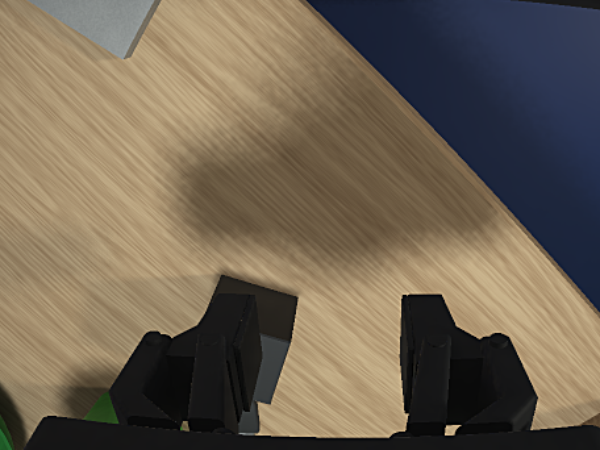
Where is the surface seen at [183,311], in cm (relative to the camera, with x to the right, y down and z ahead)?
(-5.2, 3.8, 24.5)

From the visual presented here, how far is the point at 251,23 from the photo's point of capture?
0.634 ft

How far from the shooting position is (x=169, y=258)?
235 mm

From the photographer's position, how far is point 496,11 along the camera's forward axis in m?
0.859

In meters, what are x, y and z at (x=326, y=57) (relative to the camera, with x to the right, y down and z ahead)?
(0.009, -0.060, 0.196)

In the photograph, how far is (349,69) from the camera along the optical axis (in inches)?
7.75

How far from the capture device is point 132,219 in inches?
9.02

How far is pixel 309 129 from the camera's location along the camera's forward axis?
0.207 m

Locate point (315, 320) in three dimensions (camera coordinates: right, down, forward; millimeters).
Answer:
(6, 41, 241)

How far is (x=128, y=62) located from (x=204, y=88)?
1.27 inches

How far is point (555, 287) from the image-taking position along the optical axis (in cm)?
22.5

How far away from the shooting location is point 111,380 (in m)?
0.267

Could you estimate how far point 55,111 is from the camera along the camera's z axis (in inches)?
8.39
